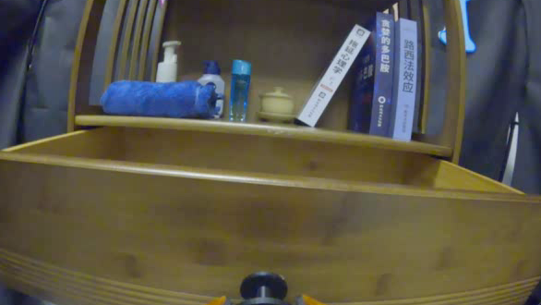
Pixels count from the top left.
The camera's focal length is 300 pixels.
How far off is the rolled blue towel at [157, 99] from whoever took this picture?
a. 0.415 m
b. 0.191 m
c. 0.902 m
a.
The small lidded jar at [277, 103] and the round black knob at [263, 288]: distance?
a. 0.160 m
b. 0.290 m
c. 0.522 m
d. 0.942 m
c.
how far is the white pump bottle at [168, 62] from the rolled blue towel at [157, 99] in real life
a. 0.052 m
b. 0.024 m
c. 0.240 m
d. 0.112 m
c.
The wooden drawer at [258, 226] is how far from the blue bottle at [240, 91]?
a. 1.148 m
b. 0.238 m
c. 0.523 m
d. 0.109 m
c.
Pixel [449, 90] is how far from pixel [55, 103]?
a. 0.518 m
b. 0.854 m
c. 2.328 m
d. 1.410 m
b.
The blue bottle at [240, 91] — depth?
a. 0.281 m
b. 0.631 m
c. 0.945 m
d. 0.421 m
b.
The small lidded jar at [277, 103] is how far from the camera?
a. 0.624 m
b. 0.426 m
a.
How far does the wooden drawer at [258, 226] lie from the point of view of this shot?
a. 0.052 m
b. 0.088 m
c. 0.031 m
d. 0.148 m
d.
